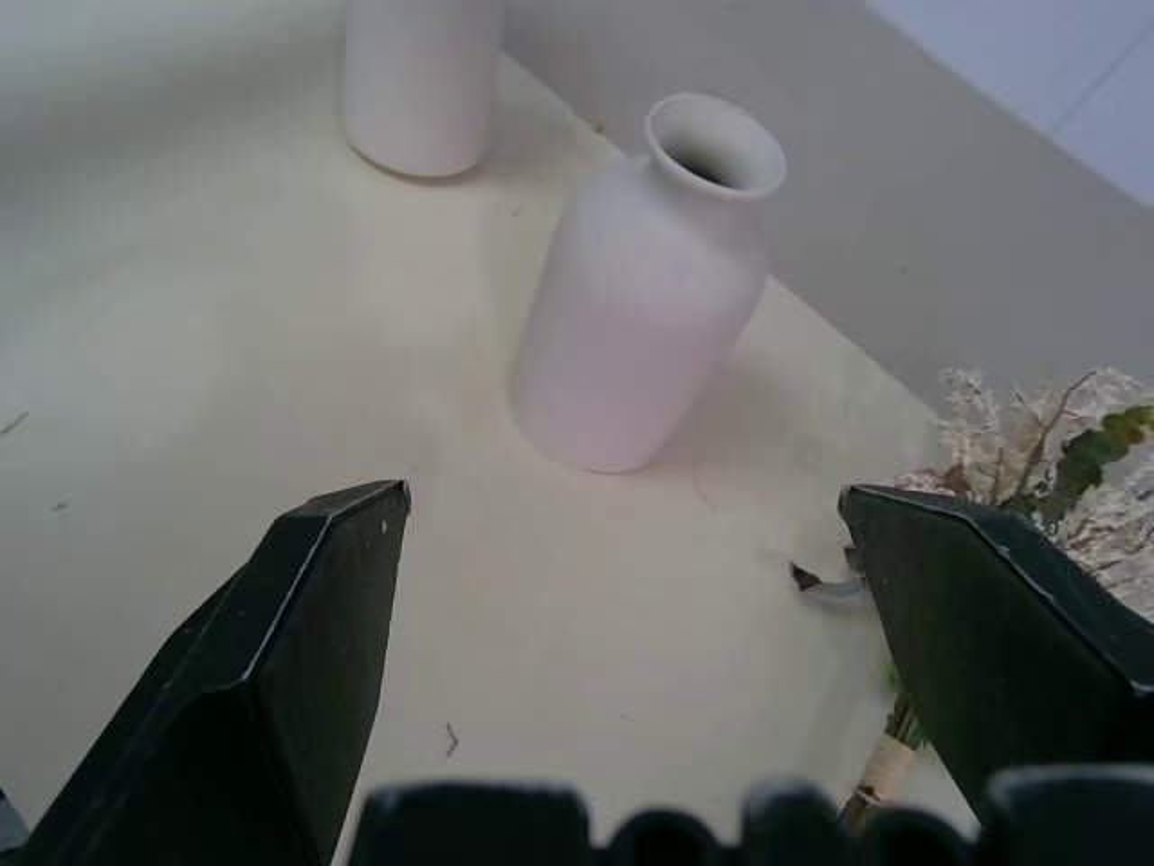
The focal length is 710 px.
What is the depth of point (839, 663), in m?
0.30
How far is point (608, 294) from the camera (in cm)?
24.0
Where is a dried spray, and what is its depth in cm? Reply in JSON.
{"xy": [1046, 459], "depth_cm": 29.8}
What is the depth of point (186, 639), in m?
0.06
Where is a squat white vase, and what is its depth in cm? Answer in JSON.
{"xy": [642, 309], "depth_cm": 23.8}
